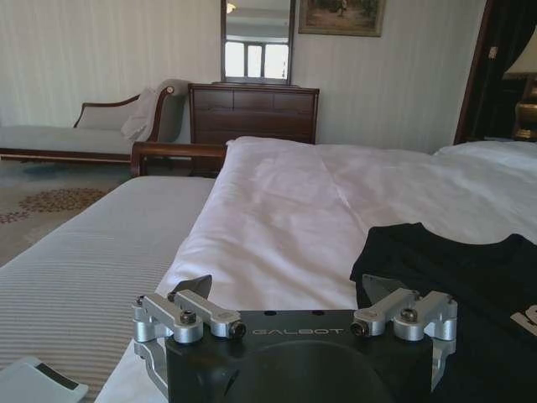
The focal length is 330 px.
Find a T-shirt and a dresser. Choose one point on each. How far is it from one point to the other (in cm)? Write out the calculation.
T-shirt: pixel (491, 279), depth ≈ 45.0 cm
Dresser: pixel (228, 111), depth ≈ 288.9 cm
Difference across the image ≈ 113.7 cm
Depth difference = 288.9 - 45.0 = 243.9 cm
Total distance = sqrt(difference across the image^2 + depth difference^2) = sqrt(113.7^2 + 243.9^2) = 269.1 cm
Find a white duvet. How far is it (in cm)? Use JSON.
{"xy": [278, 235], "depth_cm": 55.9}
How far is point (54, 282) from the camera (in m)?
0.69
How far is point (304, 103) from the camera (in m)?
2.89
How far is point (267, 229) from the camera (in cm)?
57.7
